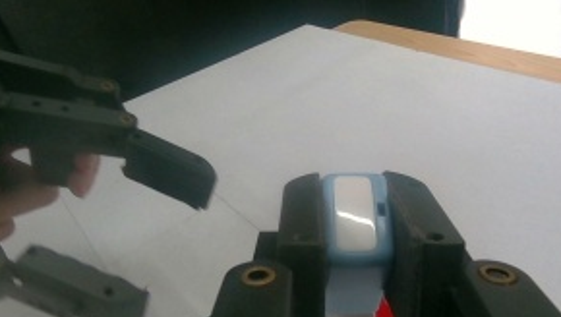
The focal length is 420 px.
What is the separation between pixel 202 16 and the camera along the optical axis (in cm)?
115.7

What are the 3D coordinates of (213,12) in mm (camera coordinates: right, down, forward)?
(-175, -389, 1171)

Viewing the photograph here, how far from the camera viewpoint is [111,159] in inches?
15.94

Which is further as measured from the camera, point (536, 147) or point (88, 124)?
point (536, 147)

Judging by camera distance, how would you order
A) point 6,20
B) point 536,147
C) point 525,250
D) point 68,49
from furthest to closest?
point 68,49
point 6,20
point 536,147
point 525,250

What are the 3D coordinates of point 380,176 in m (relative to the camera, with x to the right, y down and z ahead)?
(0.023, 0.004, 0.094)

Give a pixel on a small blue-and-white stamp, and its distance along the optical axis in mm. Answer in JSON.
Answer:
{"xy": [354, 213], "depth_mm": 88}

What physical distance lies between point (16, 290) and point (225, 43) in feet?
3.749

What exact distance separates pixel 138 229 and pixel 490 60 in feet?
1.339

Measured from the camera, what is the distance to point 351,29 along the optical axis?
0.624 metres

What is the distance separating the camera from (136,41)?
1.096 meters

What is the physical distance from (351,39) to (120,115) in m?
0.413

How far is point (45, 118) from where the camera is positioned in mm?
172

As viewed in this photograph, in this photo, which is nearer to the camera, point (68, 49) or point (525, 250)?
point (525, 250)

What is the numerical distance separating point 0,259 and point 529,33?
1.718 meters

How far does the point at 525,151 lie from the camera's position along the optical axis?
11.72 inches

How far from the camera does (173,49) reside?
1148mm

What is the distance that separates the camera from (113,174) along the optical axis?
38.1 centimetres
